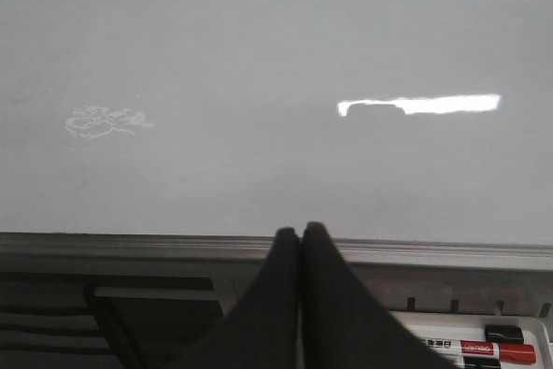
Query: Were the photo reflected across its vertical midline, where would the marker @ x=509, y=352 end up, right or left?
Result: Left.
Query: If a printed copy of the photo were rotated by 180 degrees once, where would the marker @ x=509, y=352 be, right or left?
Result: Left.
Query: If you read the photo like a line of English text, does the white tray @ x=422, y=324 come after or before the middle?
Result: After.
